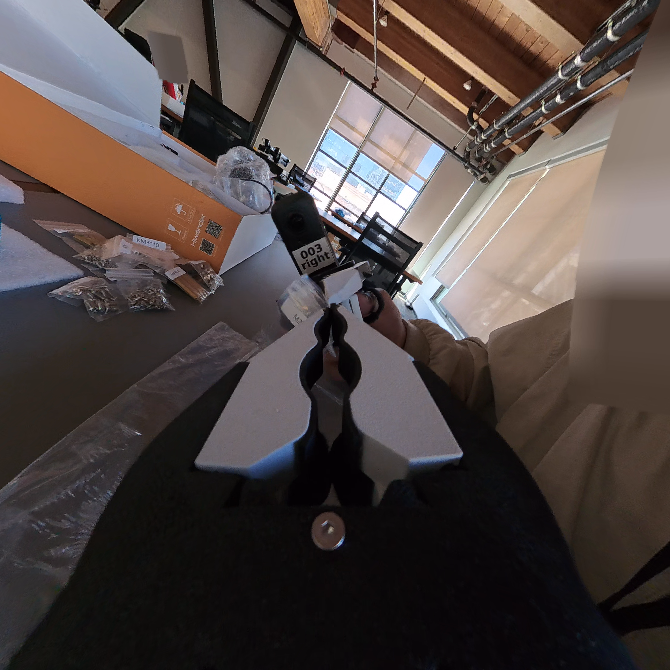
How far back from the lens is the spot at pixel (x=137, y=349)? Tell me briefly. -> Somewhere near 209 mm.
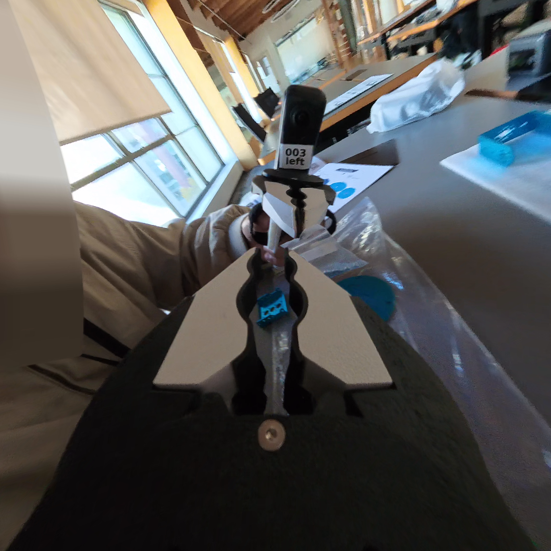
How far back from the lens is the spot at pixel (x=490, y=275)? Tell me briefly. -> Somewhere near 201 mm.
